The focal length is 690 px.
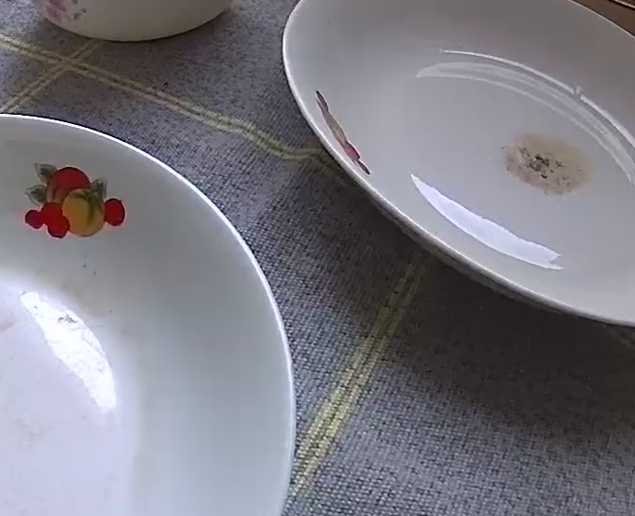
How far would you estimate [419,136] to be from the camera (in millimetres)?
243

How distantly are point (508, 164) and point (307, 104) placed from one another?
0.083 meters

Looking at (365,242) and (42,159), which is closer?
(42,159)

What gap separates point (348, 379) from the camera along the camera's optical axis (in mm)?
182

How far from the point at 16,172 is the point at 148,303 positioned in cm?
5.6

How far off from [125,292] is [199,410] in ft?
0.137

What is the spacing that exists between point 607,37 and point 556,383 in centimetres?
16.9

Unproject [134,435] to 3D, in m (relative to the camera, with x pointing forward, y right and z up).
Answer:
(0.155, -0.043, -0.041)

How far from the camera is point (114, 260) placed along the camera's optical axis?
178 mm

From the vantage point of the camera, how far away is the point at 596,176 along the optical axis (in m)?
0.248

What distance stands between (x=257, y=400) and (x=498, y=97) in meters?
0.178

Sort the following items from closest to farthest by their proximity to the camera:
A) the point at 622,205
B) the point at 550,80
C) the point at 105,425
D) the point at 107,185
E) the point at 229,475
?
the point at 229,475, the point at 105,425, the point at 107,185, the point at 622,205, the point at 550,80

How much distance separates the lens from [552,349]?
200mm

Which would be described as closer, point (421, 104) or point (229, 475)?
point (229, 475)

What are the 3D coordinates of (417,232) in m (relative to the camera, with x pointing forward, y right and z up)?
(0.178, 0.026, 0.007)

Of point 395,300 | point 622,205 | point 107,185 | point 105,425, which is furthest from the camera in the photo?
point 622,205

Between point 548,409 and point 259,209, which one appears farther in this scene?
point 259,209

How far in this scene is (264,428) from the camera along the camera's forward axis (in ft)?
0.450

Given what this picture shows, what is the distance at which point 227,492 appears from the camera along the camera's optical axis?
132mm

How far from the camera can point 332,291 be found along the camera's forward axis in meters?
0.200

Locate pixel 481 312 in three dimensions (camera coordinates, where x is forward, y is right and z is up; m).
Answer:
(0.204, 0.049, -0.014)

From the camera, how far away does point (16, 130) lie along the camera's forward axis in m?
0.180

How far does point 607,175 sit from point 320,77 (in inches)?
4.48
